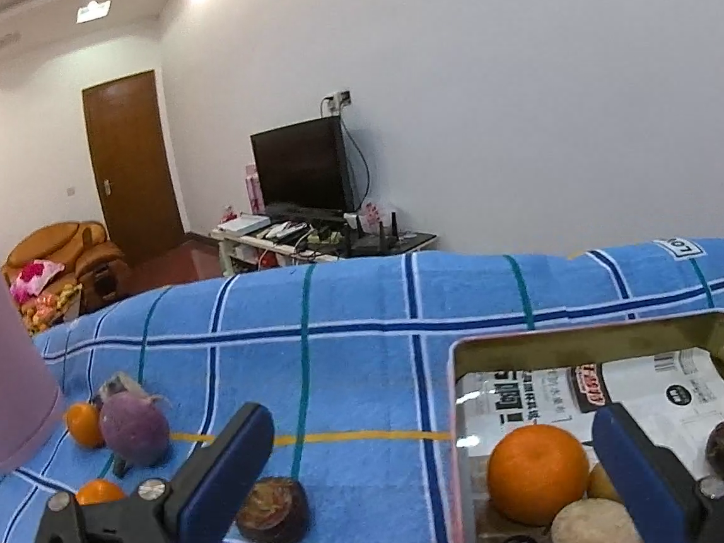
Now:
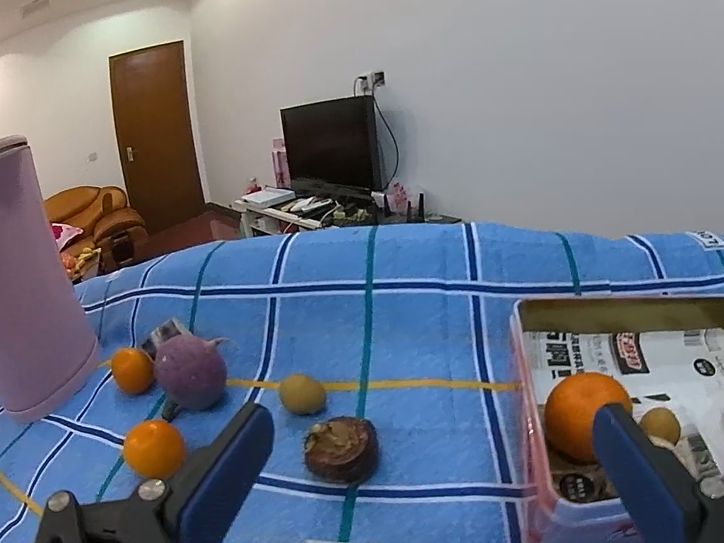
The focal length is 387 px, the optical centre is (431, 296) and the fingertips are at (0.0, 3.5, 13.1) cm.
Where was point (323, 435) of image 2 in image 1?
[251, 498]
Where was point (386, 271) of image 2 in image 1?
[322, 314]
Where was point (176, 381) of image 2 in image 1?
[117, 441]
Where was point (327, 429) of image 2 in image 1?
[255, 492]
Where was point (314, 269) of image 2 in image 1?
[251, 315]
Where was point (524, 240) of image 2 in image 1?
[469, 268]
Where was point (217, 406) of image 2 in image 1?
[163, 461]
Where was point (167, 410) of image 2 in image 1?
[117, 467]
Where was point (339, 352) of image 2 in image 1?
[277, 403]
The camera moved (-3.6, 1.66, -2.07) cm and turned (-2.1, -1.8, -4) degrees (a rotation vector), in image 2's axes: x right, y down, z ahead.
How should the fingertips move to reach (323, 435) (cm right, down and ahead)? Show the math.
Match in image 1: (251, 498)
Lens distortion: too large to triangulate
Depth by eye ≈ 18.3 cm
Right of the camera ≈ -5.5 cm
Down from the camera ≈ 7.1 cm
From the fingertips = (right, down, depth) − fingertips = (-5.5, 7.1, 18.3) − (0.0, 3.5, 13.1) = (-5.5, 3.6, 5.2) cm
Would the fingertips close on that exact spot? no
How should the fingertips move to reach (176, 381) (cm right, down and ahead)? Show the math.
Match in image 1: (117, 441)
Lens distortion: too large to triangulate
Depth by eye ≈ 19.9 cm
Right of the camera ≈ -15.9 cm
Down from the camera ≈ 5.3 cm
From the fingertips = (right, down, depth) − fingertips = (-15.9, 5.3, 19.9) − (0.0, 3.5, 13.1) = (-15.9, 1.8, 6.8) cm
Would the fingertips close on that exact spot? no
